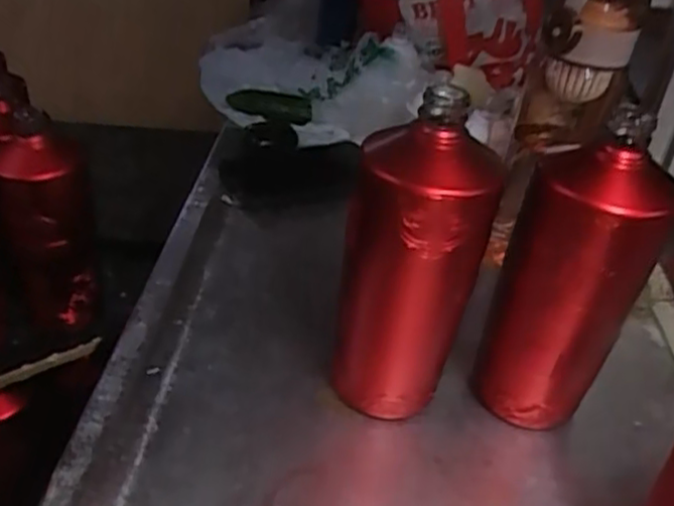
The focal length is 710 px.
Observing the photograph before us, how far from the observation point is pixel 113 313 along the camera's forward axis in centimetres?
74.8

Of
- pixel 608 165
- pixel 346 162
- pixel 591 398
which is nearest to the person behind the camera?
pixel 608 165

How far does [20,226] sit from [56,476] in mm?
276

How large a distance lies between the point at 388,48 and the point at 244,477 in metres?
0.64

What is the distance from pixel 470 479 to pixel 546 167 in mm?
205

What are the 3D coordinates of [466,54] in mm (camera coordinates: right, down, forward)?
(196, -299, 1083)

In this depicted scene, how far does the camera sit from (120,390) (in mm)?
463

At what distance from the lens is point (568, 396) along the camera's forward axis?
19.38 inches

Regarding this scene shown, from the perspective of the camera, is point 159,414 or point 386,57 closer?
point 159,414

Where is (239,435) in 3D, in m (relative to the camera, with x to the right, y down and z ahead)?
(-0.063, 0.117, 0.451)

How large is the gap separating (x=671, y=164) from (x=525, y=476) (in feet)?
1.09

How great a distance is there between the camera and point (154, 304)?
0.54 meters

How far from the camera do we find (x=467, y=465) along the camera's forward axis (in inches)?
18.51

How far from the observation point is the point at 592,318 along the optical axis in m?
0.45

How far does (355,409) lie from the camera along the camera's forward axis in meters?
0.49

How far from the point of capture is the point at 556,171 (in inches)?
17.54

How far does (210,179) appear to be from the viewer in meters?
0.72

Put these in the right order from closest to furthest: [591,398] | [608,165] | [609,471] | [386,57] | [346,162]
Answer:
1. [608,165]
2. [609,471]
3. [591,398]
4. [346,162]
5. [386,57]

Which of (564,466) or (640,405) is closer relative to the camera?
(564,466)

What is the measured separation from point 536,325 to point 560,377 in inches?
1.46

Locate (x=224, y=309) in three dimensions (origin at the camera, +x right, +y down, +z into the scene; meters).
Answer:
(-0.092, 0.046, 0.571)

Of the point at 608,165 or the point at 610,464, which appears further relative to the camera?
the point at 610,464

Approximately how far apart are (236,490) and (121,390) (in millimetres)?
107
